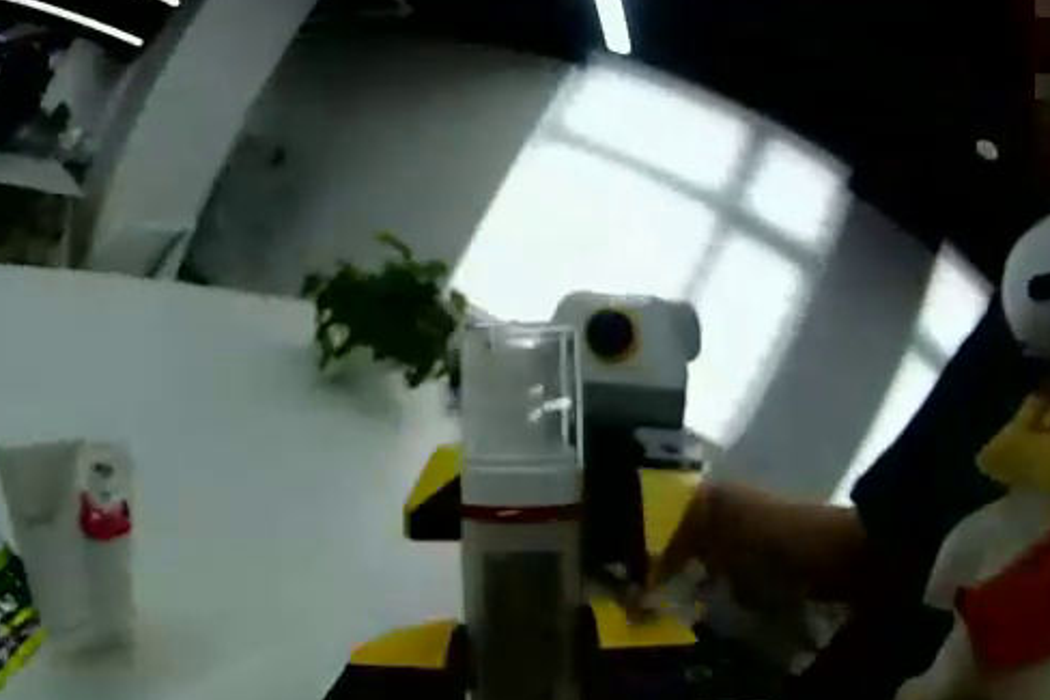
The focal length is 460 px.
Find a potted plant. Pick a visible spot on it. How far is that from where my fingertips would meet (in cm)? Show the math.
Where the fingertips would meet: at (490, 576), depth ≈ 12.4 cm
Potted plant: at (399, 313), depth ≈ 93.0 cm
Ahead = object depth - fingertip depth = 93.0 - 12.4 = 80.6 cm
Right of the fingertips ≈ -20.6 cm
Down from the fingertips ≈ -23.0 cm
Distance = √(ahead² + right² + down²) = √(80.6² + (-20.6)² + (-23.0)²) = 86.3 cm
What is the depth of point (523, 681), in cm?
9.1
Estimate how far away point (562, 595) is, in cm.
9.4
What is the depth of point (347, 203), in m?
2.675
